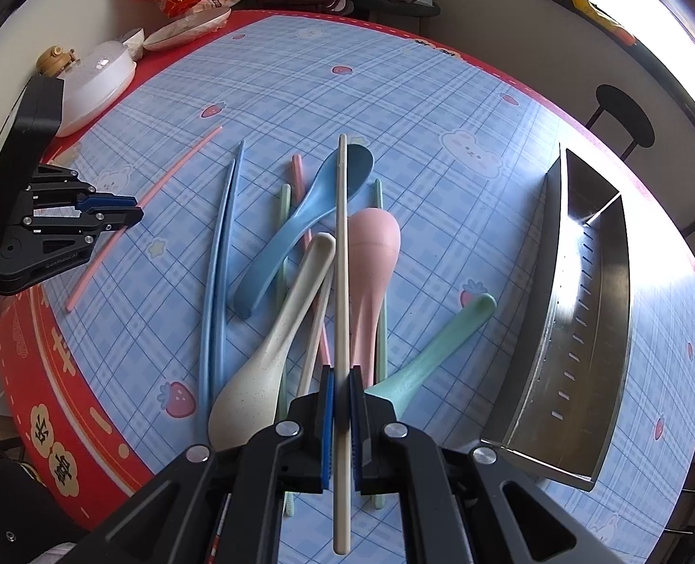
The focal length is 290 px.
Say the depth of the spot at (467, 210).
0.213 m
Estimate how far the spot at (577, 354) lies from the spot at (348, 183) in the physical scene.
0.221 m
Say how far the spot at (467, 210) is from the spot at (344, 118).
0.145 m
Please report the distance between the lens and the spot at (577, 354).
0.170 m
